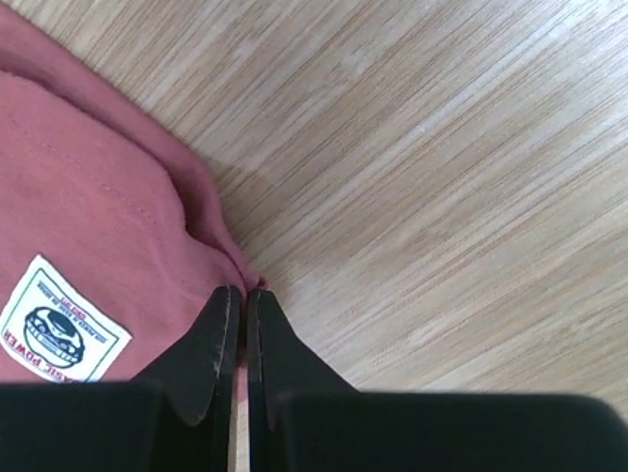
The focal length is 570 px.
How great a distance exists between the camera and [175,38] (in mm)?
138

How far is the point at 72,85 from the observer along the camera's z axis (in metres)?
0.143

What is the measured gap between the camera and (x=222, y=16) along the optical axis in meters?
0.135

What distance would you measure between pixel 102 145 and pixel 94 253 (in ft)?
0.114

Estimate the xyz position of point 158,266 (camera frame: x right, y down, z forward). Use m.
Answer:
(-0.045, 0.009, 0.161)

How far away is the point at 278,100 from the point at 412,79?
3.2cm

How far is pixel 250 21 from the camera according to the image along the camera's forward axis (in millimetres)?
134

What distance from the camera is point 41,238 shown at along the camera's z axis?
164mm

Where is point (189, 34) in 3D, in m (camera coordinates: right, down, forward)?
(-0.031, -0.049, 0.137)

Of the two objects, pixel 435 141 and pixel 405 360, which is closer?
pixel 435 141

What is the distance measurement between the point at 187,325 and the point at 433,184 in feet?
0.266

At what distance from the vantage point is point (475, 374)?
167 mm

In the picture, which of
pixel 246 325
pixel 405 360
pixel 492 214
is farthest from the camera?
pixel 405 360

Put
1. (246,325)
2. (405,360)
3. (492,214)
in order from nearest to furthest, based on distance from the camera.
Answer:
(246,325) < (492,214) < (405,360)

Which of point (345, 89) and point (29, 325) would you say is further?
point (29, 325)

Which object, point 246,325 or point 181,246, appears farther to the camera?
point 181,246

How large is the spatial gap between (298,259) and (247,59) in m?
0.055

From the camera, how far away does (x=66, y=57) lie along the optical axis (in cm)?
14.1

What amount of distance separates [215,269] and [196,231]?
1.2 centimetres

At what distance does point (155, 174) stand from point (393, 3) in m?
0.072

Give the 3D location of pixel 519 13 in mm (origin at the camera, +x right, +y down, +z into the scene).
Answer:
(44, -48, 127)

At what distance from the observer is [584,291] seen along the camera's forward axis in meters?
0.152

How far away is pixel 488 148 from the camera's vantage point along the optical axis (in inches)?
5.50
